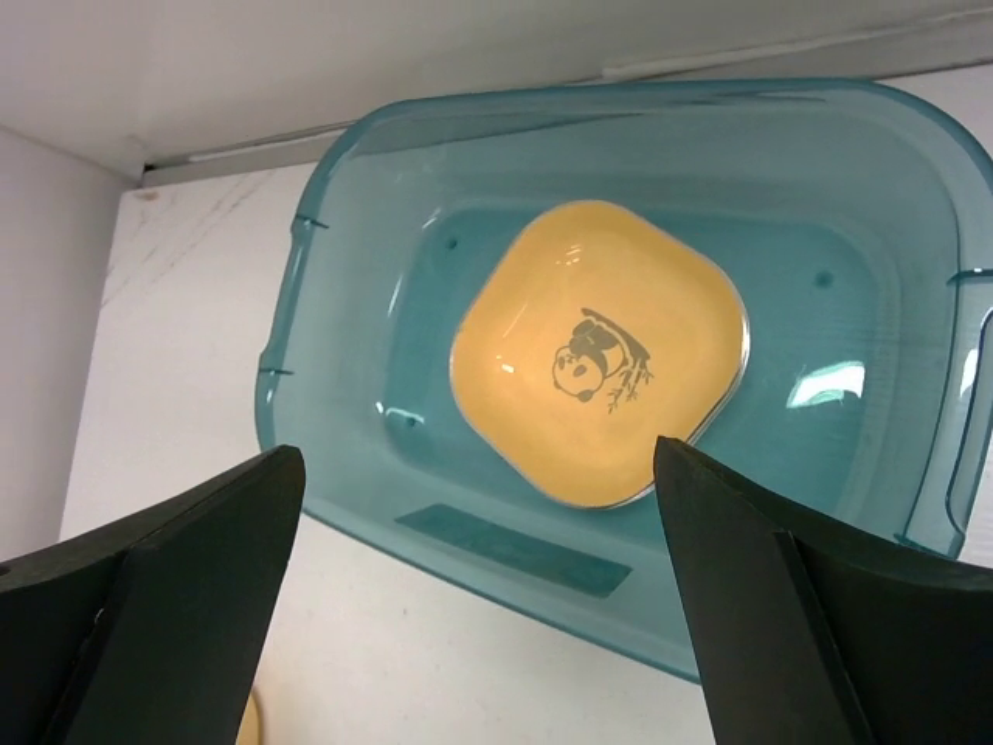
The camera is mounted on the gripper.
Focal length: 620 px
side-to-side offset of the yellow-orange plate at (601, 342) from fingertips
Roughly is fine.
right: 6 cm
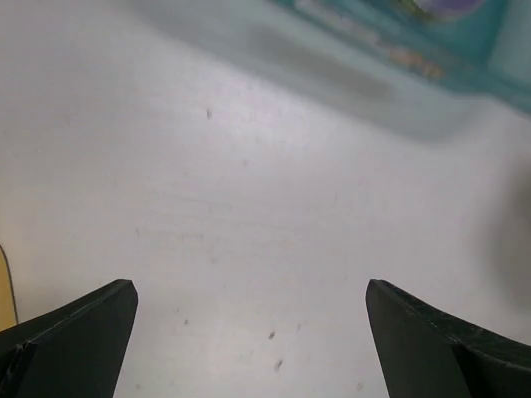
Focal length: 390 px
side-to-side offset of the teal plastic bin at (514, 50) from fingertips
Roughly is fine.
right: 24 cm
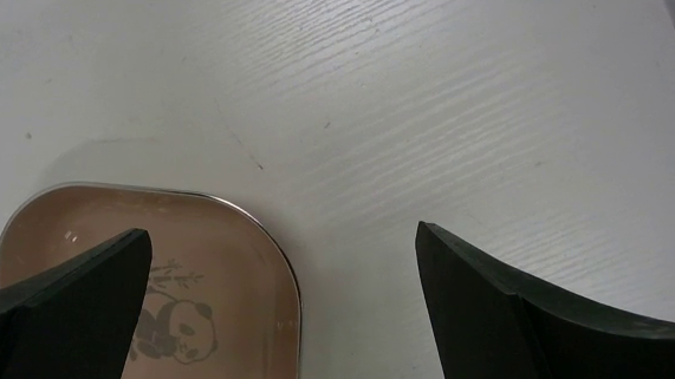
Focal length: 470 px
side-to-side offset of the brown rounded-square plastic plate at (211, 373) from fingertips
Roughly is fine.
left: 4 cm
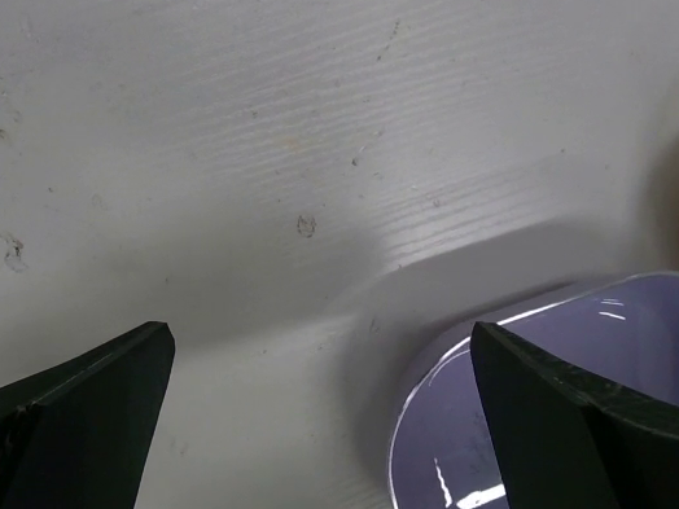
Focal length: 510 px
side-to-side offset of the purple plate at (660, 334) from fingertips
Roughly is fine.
right: 14 cm
